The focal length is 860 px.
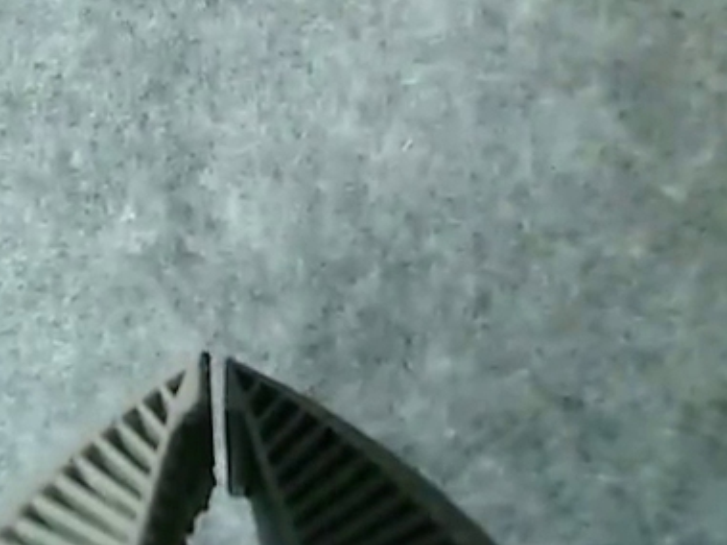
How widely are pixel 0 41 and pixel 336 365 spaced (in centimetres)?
9.1

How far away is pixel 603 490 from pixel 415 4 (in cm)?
9.0

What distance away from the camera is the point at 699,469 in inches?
5.73

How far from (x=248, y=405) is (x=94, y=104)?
7.5 centimetres

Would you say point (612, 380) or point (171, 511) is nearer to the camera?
point (171, 511)

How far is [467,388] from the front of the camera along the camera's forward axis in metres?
0.151

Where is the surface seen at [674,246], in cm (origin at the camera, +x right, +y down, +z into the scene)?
(5.1, -0.4, 14.8)

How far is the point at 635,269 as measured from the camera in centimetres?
14.9

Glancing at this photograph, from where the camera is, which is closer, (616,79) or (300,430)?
(300,430)

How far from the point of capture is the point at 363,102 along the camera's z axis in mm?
156

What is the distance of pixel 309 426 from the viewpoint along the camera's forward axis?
4.46 inches

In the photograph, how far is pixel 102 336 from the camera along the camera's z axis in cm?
15.9

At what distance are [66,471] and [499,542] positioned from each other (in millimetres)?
81

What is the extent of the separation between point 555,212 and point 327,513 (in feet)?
0.246

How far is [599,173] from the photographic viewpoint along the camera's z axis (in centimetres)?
15.0

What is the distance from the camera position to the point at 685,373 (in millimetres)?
147

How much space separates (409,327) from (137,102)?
6.6 centimetres

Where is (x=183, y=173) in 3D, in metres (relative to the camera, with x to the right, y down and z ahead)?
(-0.034, -0.018, 0.159)

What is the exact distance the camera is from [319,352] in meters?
0.154

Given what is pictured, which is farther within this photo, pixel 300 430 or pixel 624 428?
pixel 624 428

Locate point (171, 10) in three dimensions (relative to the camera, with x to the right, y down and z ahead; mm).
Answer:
(-36, -49, 161)
